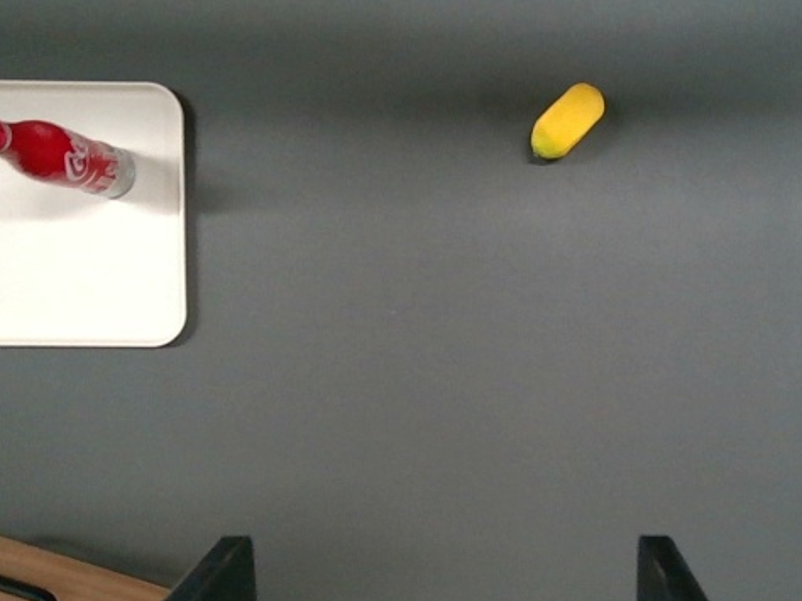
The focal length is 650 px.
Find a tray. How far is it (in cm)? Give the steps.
Position in the image: (38, 264)
Opposite edges: (58, 82), (58, 346)
Apparent span = 346 - 82 = 264 px
Physical span: about 27.0 cm
Depth = focal length * physical span / apparent span = 650 * 27.0 / 264 = 66.5 cm
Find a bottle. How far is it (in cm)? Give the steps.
Position in the image: (49, 153)
Opposite edges: (35, 176), (54, 126)
Apparent span = sqrt((54 - 35)^2 + (176 - 126)^2) = 53 px
Physical span: about 4.5 cm
Depth = focal length * physical span / apparent span = 650 * 4.5 / 53 = 55.2 cm
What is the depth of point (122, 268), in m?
0.669
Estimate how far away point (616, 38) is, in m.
0.671
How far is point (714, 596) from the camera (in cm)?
70.8
